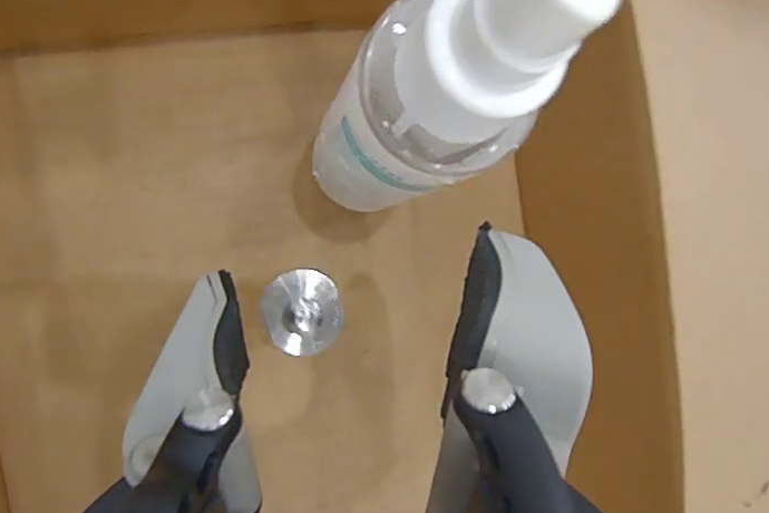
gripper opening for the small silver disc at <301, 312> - 3 cm.
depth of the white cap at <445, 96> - 9 cm.
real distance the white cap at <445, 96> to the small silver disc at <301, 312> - 12 cm.
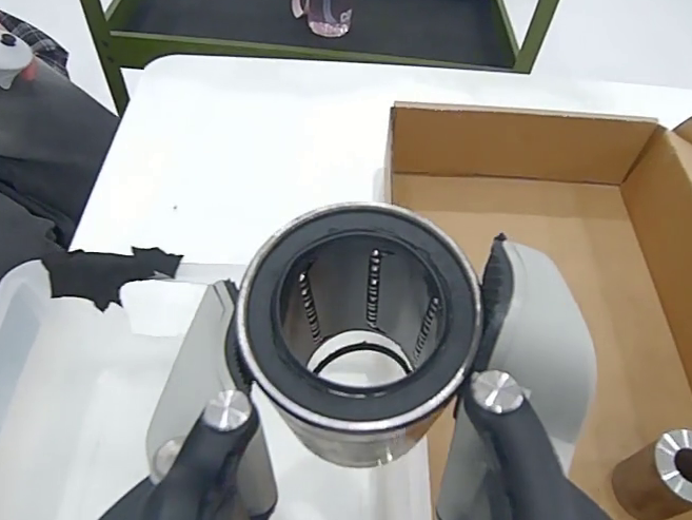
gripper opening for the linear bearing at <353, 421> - 5 cm.
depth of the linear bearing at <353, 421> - 10 cm.
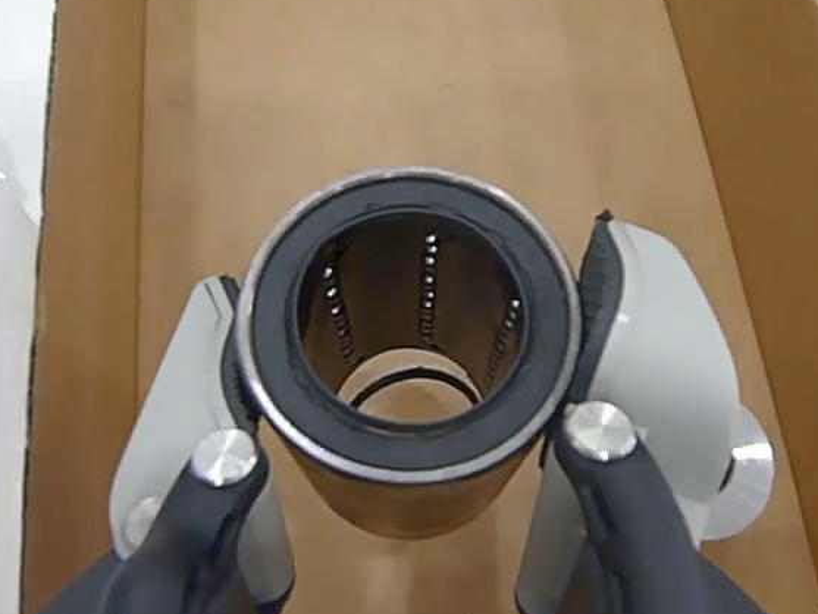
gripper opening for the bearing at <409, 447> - 5 cm.
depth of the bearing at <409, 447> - 10 cm.
